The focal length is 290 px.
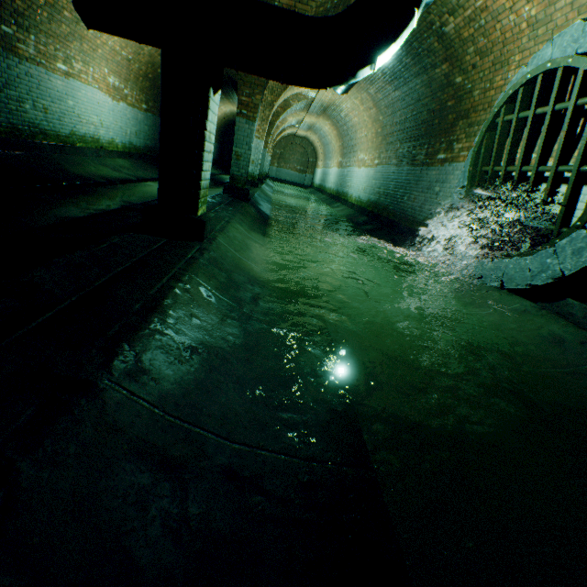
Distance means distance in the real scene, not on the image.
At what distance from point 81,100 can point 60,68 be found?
3.31 ft

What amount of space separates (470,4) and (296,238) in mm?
4896

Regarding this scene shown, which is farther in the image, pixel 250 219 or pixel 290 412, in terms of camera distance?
pixel 250 219

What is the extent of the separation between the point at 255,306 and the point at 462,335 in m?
2.39

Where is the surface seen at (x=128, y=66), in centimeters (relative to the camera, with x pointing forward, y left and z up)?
(1000, 561, 773)

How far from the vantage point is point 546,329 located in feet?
11.3

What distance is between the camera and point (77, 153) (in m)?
8.40

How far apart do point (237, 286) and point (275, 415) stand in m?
1.45

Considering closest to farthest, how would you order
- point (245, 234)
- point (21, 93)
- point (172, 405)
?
point (172, 405), point (245, 234), point (21, 93)

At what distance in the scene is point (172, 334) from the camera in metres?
1.62

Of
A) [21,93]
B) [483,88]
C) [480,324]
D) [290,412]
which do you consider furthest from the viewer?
[21,93]

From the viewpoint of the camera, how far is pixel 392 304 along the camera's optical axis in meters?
4.12

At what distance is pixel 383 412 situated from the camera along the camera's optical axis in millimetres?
2023

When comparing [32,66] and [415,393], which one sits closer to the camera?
[415,393]

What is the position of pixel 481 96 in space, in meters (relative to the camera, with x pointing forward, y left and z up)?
(5.73, -3.66, 3.84)

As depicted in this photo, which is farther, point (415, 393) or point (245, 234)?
point (245, 234)

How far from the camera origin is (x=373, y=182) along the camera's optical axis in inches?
458

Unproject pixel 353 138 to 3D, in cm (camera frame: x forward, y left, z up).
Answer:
(1505, -308, 792)

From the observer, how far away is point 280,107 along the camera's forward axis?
1498 centimetres

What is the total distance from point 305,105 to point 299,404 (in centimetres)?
1731

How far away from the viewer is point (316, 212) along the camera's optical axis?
13.5 meters

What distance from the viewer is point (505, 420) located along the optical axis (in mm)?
2244

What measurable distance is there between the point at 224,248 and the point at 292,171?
99.1 feet
